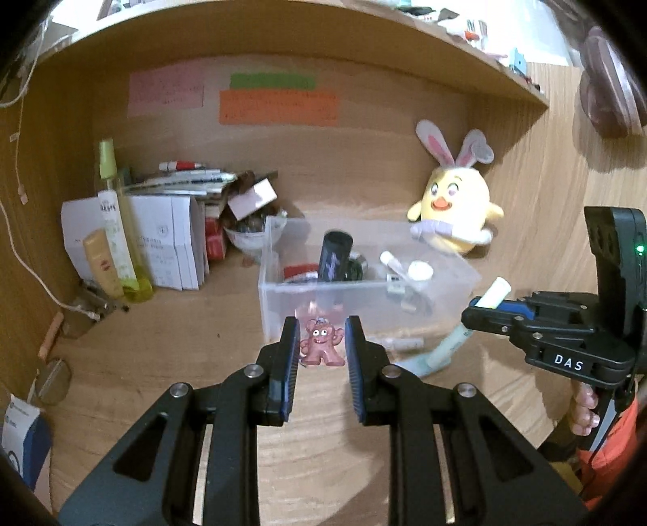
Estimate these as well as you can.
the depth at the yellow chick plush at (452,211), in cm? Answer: ~40.1 centimetres
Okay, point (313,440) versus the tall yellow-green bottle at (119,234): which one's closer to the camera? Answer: point (313,440)
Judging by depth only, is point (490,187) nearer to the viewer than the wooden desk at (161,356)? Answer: no
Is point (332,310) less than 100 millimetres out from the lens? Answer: no
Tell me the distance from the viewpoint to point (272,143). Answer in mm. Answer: ~390 millimetres
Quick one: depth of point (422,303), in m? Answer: ~0.264 metres
